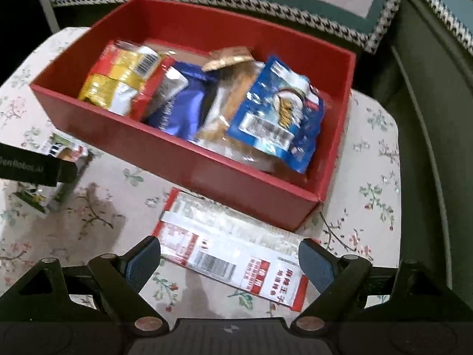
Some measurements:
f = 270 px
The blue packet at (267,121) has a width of 6.8 centimetres.
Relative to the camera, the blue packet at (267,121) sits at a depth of 20.4 centimetres.
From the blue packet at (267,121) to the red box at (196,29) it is 18.2 centimetres.
